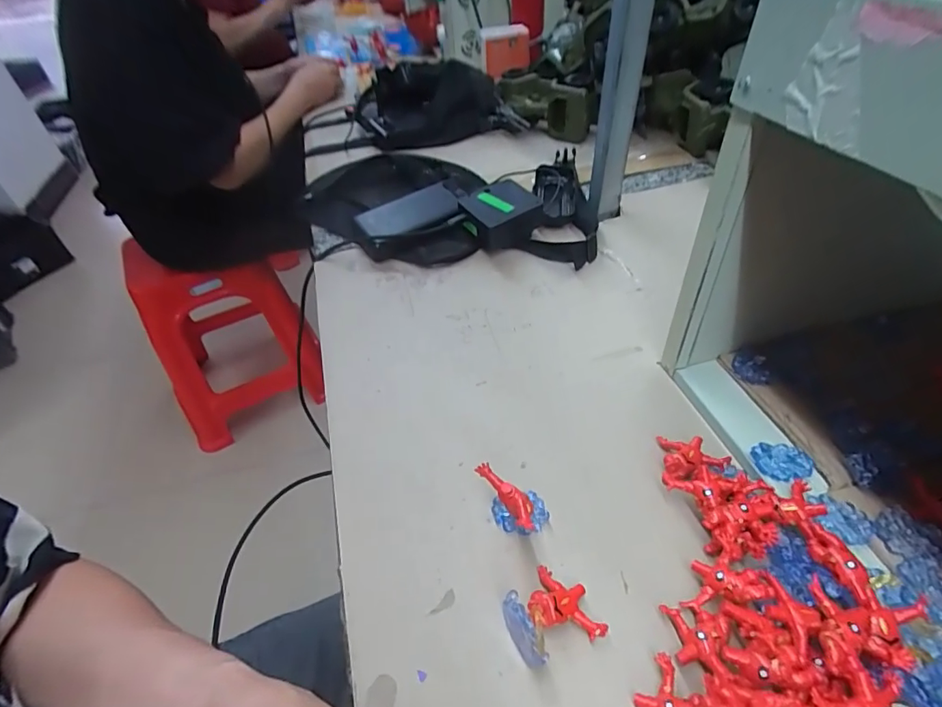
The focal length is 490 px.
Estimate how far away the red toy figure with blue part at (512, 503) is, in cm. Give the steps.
Opposite edges: (474, 470), (549, 517)
Real span ≈ 5.9 cm
Apparent span = √((549 - 474)² + (517 - 470)²) = 89 px
Distance from the camera = focal length · real span / apparent span = 490 · 5.9 / 89 = 32.5 cm
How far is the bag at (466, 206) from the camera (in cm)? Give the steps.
Opposite edges: (302, 208), (587, 212)
Real span ≈ 37.3 cm
Apparent span = √((587 - 302)² + (212 - 208)²) = 285 px
Distance from the camera = focal length · real span / apparent span = 490 · 37.3 / 285 = 64.1 cm
